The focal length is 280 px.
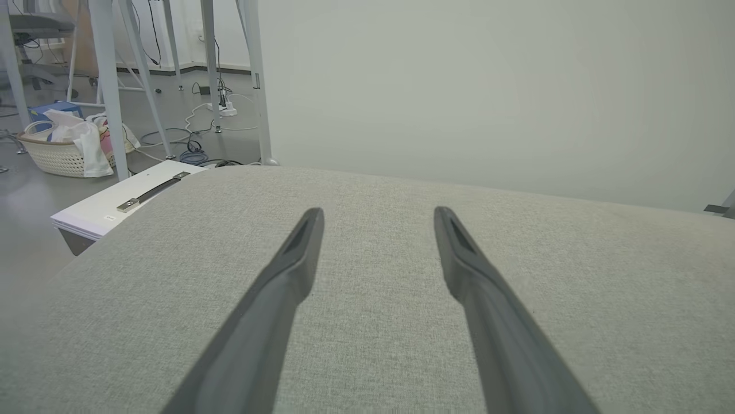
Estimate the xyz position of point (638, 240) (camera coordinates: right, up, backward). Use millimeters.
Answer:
(365, -57, -361)

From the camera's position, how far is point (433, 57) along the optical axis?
1.874 feet

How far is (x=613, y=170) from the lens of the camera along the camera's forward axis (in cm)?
64.8

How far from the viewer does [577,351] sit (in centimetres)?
22.3

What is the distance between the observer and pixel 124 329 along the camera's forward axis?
0.708 ft

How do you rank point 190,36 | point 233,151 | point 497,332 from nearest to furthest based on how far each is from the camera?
1. point 497,332
2. point 233,151
3. point 190,36

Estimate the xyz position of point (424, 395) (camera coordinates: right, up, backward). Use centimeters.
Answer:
(4.1, -13.9, -19.3)

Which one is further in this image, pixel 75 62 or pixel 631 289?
pixel 75 62

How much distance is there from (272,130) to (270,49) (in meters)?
0.188

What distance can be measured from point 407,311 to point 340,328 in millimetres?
59

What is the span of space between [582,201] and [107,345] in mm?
633

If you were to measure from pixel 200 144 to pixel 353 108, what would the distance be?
45.21 inches

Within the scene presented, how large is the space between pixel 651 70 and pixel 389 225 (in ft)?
2.097

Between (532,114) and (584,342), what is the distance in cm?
51.4

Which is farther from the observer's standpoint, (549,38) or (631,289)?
(549,38)

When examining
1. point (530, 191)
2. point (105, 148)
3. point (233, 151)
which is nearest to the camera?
point (530, 191)

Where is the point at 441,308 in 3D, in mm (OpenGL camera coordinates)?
(68, -99, -249)

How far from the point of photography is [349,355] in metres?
0.212

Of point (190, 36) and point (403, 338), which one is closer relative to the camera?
point (403, 338)

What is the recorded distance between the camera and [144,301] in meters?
0.238

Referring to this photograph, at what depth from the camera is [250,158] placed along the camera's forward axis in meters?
1.333

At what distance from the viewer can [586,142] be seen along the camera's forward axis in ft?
2.035

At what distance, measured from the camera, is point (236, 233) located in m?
0.318
